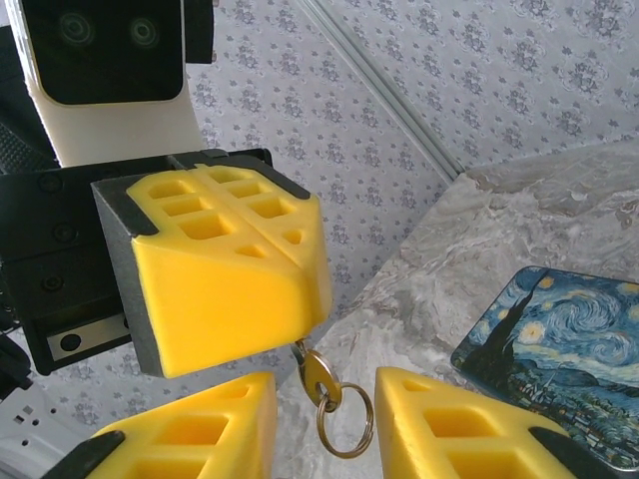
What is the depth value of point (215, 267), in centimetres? I'd estimate 8.0 centimetres.
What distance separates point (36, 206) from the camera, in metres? Somewhere near 0.112 metres.
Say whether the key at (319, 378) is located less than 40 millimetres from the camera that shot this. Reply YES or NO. NO
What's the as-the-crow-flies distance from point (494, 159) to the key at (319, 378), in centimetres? About 82.1 centimetres apart.
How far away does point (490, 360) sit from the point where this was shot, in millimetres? Somewhere near 336 millimetres.
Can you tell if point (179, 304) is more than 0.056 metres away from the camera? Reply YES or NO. YES
